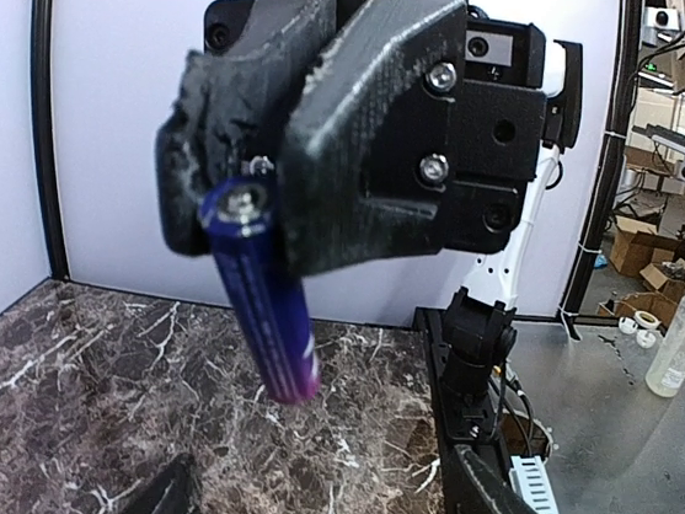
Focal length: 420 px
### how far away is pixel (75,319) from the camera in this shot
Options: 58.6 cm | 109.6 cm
58.6 cm

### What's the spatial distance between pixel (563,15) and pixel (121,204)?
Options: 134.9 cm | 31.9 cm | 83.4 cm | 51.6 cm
83.4 cm

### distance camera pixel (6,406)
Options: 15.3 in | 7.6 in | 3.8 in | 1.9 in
15.3 in

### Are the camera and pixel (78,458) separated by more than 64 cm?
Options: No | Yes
No

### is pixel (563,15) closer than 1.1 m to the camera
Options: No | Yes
Yes

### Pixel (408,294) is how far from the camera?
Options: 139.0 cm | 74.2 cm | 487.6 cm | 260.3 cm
74.2 cm

